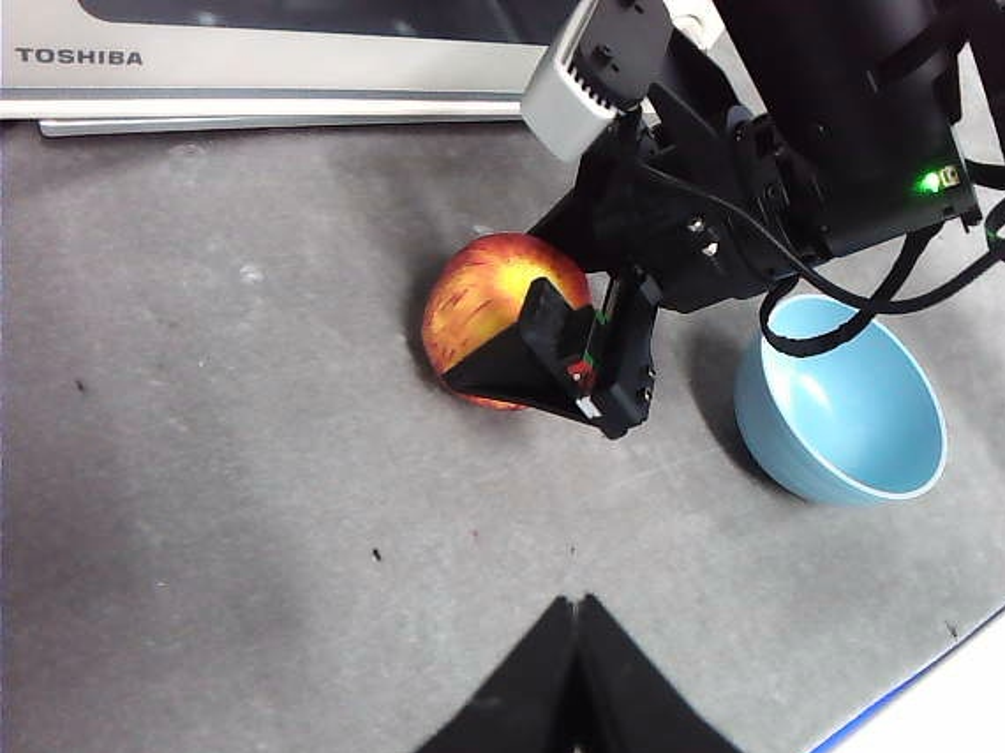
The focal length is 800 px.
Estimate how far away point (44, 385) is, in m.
0.292
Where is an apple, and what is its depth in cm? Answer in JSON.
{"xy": [476, 300], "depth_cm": 32.5}
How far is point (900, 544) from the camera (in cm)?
46.7
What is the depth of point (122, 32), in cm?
29.7
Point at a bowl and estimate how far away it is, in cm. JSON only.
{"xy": [843, 424], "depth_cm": 47.1}
